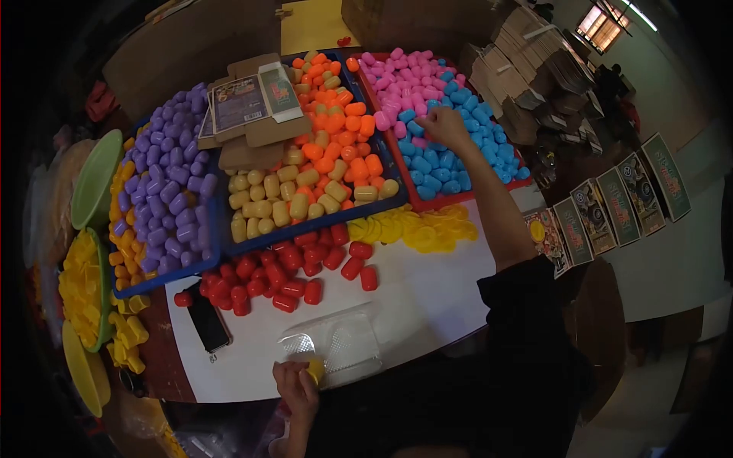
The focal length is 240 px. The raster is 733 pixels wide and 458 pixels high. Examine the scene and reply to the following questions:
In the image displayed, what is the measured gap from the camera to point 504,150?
0.51 m

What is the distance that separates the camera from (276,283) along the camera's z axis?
1.259ft

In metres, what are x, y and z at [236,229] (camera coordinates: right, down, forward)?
(-0.268, 0.002, 0.372)

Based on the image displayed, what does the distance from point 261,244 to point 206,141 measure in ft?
0.81

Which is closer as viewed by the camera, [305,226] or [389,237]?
[305,226]

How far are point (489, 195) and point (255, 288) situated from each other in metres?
0.42

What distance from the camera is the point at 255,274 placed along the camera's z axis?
0.39m

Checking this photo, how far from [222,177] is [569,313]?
36.96 inches

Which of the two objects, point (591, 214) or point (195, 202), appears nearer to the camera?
point (195, 202)

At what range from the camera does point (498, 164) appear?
48.3 cm

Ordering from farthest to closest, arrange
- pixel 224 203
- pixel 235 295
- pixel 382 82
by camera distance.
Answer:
pixel 382 82
pixel 224 203
pixel 235 295

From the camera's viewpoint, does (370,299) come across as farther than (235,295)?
Yes

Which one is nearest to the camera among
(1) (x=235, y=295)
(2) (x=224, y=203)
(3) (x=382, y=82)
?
(1) (x=235, y=295)

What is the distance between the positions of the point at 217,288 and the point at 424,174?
1.542 ft

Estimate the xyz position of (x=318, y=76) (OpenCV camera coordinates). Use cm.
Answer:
(-18.3, -43.1, 54.7)

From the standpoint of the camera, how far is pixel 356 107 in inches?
18.88

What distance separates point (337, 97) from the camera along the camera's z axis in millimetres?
487

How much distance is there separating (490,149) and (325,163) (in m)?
0.38

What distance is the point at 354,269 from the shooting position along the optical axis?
1.462ft

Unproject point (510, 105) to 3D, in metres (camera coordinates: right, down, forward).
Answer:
(0.343, -0.327, 0.495)

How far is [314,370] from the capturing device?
34.6 centimetres

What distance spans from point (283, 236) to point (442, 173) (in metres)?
0.35

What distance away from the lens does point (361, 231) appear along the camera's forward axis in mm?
469
